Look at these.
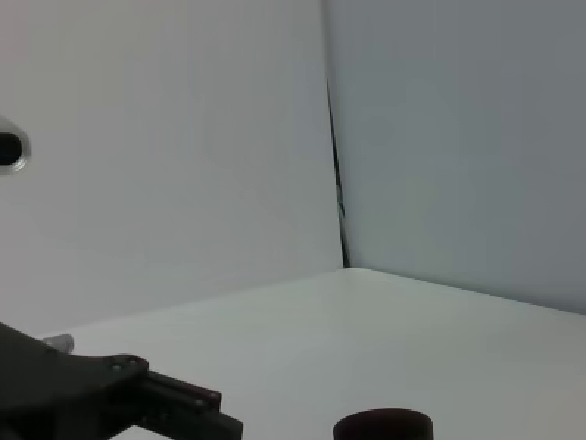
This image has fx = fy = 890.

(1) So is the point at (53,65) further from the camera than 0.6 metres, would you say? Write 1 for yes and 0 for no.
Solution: 1
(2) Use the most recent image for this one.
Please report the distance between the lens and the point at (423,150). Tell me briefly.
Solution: Roughly 0.870 metres from the viewpoint.
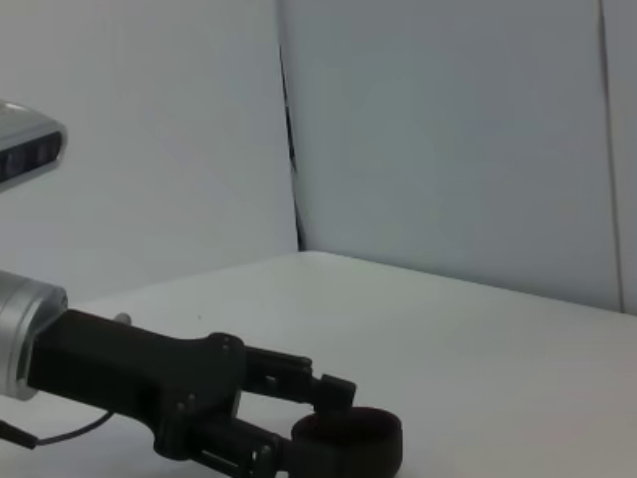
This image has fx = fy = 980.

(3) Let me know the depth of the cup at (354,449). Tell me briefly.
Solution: Somewhere near 0.437 metres.
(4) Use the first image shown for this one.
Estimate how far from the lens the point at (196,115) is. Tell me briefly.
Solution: Looks like 0.902 metres.
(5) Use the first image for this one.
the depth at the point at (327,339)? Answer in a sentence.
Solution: Its depth is about 0.738 metres.
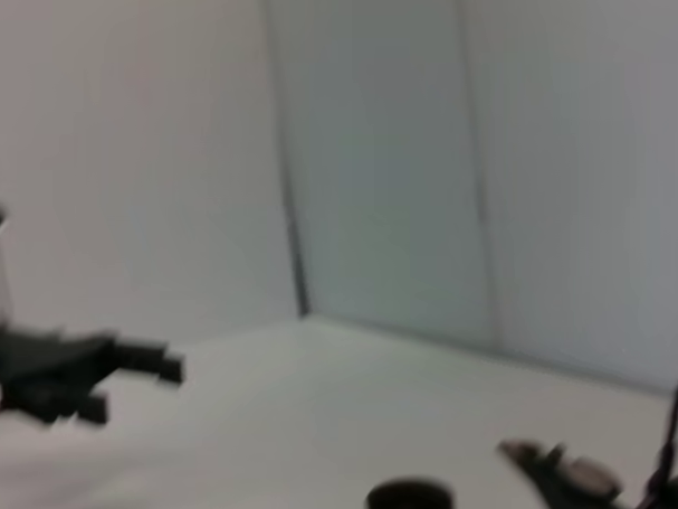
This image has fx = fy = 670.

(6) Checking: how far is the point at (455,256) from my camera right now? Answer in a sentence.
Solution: The point at (455,256) sits about 0.797 metres away.
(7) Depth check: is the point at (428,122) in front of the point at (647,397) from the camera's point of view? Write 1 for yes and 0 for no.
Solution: 0
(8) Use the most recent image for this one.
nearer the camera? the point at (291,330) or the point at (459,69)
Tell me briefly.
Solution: Should be the point at (459,69).
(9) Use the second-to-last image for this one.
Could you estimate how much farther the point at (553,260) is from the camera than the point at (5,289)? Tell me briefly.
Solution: by 0.315 metres
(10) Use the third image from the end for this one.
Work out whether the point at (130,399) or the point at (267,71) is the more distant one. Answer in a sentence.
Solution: I think the point at (267,71).
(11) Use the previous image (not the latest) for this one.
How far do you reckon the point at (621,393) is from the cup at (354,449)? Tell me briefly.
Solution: ~0.195 metres
